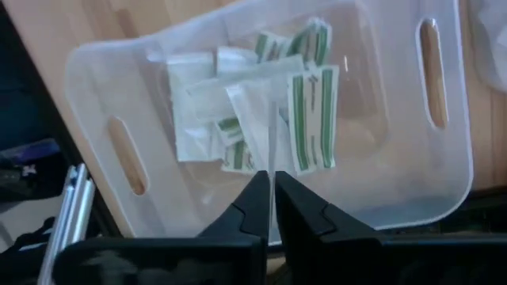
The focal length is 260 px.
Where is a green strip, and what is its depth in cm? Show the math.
Pixel: (227, 123)
Opposite edges: (218, 127), (237, 121)
Span in pixels = sqrt((237 - 218)^2 + (127 - 121)^2) = 20 px
True span: about 1.6 cm
Distance from the camera = focal length * true span / span in pixels = 260 * 1.6 / 20 = 20.8 cm
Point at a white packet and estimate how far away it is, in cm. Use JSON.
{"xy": [210, 102], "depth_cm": 20.2}
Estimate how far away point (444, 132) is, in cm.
19.4
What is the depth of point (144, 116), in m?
0.23
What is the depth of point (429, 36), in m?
0.18
